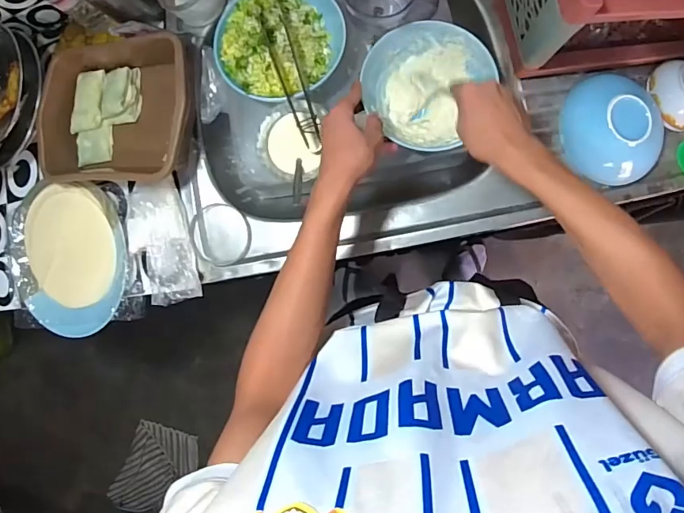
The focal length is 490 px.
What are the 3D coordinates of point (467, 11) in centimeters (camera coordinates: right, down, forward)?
(19.6, -39.0, 68.7)

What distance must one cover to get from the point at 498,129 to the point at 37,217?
77.8 centimetres

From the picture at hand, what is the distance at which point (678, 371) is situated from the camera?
0.30 m

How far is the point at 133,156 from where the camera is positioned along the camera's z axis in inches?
29.34

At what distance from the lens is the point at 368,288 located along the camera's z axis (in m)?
1.54

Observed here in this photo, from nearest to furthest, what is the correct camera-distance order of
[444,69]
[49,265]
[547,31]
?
[547,31]
[444,69]
[49,265]

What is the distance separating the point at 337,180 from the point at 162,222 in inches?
12.71

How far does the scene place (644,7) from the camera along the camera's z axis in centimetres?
40.7

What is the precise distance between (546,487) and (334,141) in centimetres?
41.4

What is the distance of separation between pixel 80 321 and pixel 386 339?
22.65 inches

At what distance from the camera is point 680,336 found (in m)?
0.36

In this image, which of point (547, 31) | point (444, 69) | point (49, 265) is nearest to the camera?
point (547, 31)

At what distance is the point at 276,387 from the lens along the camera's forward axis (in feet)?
1.48

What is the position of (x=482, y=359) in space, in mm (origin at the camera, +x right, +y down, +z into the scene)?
(120, 91, 404)

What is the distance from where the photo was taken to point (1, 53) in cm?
64.5

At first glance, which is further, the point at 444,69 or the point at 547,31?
the point at 444,69

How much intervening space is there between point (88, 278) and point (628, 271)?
774mm

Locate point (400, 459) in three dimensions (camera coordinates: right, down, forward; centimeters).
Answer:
(3.5, 13.3, 29.6)

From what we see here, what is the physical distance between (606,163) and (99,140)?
82.1cm

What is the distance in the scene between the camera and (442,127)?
25.25 inches

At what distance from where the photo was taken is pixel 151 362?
1.98 m
